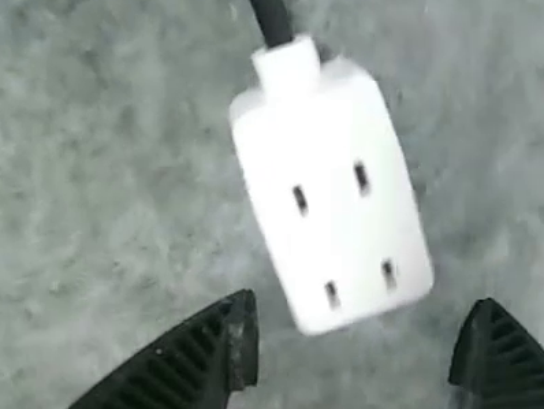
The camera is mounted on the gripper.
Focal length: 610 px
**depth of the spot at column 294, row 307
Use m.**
0.126 meters

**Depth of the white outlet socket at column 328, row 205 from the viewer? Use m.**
0.117 meters

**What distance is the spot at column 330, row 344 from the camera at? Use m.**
0.153 meters

